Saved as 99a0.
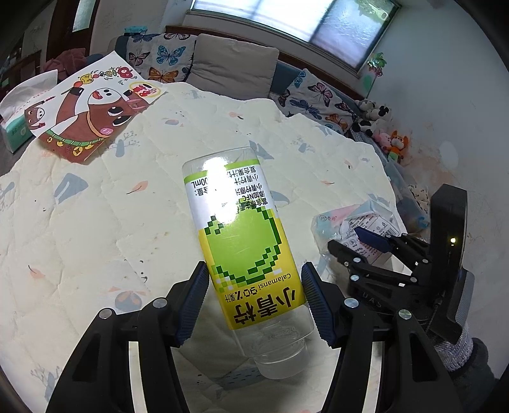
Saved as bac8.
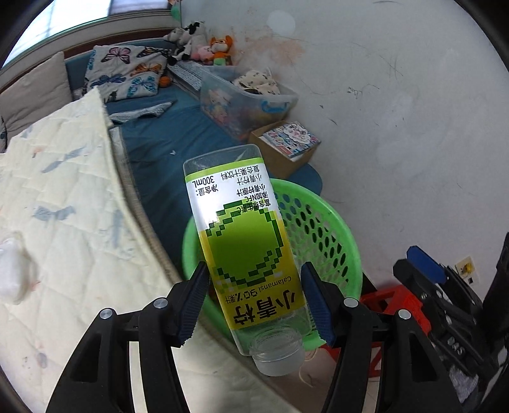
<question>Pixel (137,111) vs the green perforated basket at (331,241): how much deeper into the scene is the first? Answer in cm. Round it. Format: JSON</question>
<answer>{"value_cm": 43}</answer>
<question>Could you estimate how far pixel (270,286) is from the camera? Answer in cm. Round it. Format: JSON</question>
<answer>{"value_cm": 11}</answer>
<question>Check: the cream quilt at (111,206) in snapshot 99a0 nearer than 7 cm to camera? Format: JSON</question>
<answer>{"value": false}</answer>
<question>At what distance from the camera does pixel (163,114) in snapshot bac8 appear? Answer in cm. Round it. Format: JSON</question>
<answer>{"value_cm": 81}</answer>
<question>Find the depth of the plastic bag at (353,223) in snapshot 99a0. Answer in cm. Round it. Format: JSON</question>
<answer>{"value_cm": 21}</answer>
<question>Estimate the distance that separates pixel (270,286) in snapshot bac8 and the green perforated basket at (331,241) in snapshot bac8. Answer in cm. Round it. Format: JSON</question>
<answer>{"value_cm": 26}</answer>
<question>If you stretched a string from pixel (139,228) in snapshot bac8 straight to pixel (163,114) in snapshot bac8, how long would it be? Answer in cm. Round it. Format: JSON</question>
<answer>{"value_cm": 89}</answer>
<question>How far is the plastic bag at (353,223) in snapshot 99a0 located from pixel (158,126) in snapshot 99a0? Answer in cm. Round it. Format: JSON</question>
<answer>{"value_cm": 31}</answer>
